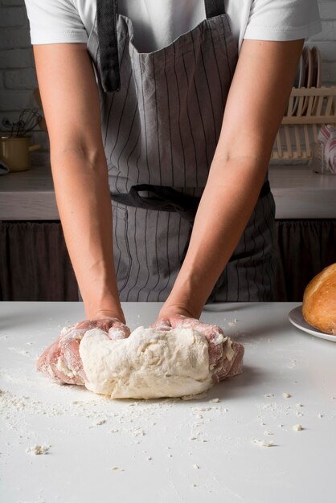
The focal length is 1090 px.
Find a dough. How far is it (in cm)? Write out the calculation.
Position in the image: (147, 364)
Endpoints: (83, 362), (208, 364)
Span in the image = √((208 - 83)² + (364 - 362)²) = 125 px
Physical span ≈ 20.0 cm
Depth = focal length · physical span / span in the image = 1090 · 20.0 / 125 = 174.4 cm
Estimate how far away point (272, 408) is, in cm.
169.4
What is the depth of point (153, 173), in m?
2.459
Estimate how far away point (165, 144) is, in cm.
242.2
